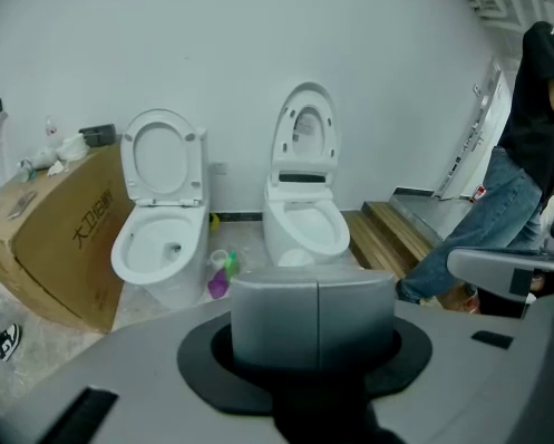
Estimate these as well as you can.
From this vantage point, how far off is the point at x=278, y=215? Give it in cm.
82.6 centimetres

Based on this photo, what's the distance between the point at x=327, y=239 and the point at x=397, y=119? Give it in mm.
1088 millimetres

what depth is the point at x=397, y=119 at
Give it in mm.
954 millimetres

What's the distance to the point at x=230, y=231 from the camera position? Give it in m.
1.247 metres

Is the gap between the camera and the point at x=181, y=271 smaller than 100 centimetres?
yes

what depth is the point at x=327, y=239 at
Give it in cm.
91.9 centimetres

